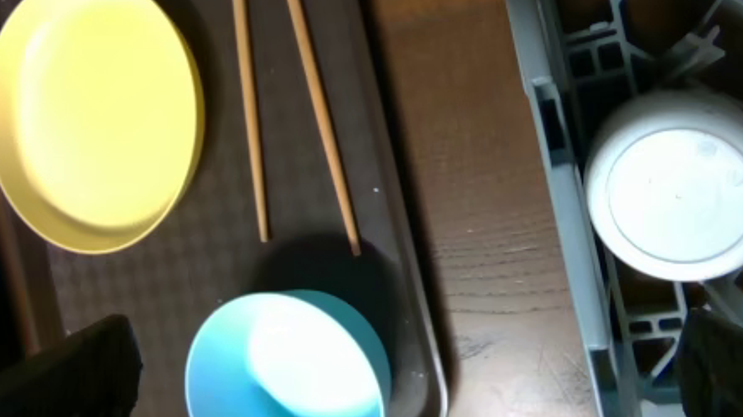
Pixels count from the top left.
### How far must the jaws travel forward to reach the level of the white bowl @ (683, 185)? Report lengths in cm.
About 8.1 cm, forward only.

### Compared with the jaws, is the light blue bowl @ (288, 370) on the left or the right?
Easy: left.

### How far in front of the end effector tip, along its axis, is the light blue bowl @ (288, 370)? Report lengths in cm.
18.1 cm or so.

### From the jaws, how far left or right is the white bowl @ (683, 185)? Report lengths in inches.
Probably 3.5 in to the right.

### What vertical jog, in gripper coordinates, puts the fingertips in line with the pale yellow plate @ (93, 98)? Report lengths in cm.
You'd move 4.4 cm down.

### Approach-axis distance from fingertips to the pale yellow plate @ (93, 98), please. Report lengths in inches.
11.1 in ahead.

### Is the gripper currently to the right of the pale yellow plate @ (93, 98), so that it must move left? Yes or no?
yes

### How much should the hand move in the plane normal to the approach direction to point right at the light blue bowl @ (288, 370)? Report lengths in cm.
Move 6.9 cm to the left and 18.8 cm down.

